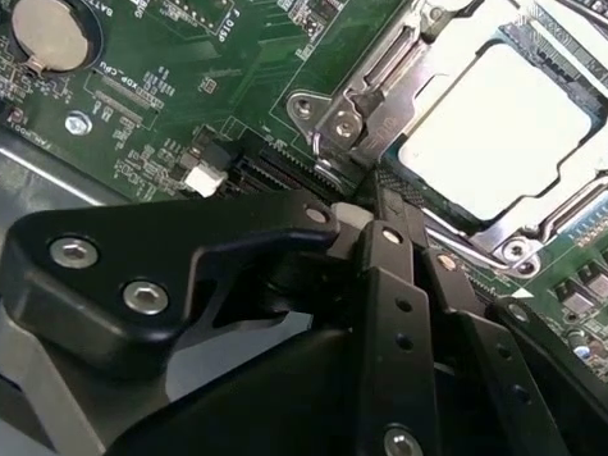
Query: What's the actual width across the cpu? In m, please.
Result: 0.044 m
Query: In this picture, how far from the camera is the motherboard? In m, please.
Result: 0.141 m
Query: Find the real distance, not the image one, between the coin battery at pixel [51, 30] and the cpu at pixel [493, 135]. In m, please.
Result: 0.125 m
